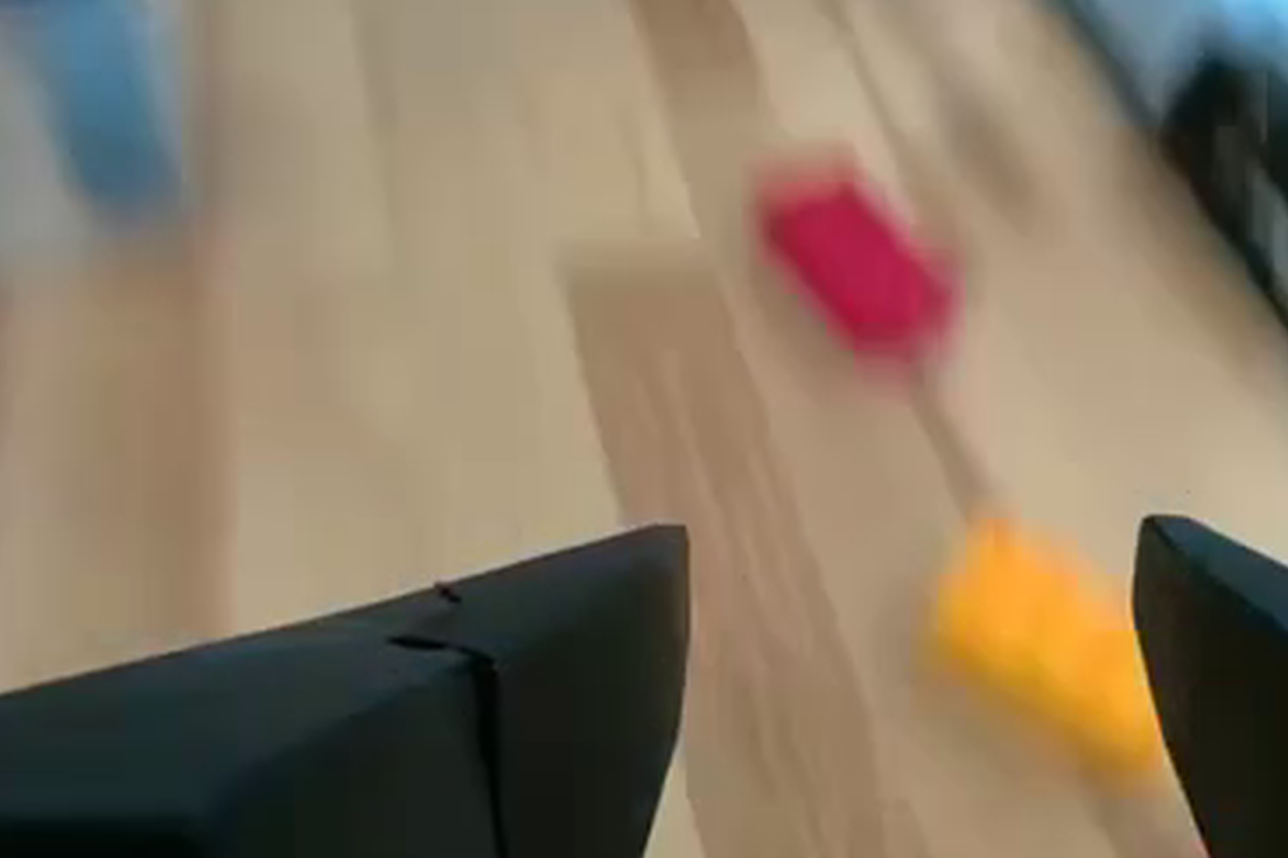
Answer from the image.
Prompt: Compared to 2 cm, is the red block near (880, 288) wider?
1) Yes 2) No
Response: 1)

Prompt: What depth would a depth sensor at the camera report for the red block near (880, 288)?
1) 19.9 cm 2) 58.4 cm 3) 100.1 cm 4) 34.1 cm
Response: 4)

